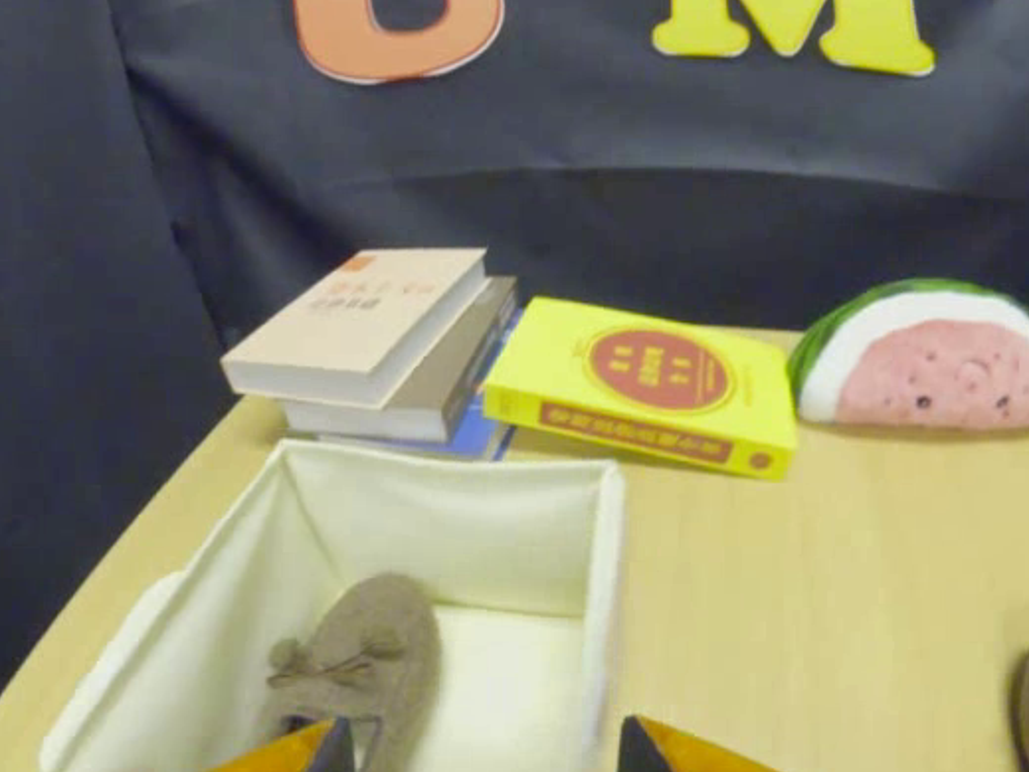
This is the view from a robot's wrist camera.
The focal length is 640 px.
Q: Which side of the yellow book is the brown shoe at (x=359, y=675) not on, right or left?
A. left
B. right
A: B
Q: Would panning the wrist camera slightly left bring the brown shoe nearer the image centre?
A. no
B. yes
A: B
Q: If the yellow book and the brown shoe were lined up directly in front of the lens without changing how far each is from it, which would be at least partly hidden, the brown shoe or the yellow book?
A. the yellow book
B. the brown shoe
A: A
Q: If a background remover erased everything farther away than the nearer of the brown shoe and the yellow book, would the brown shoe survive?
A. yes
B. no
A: A
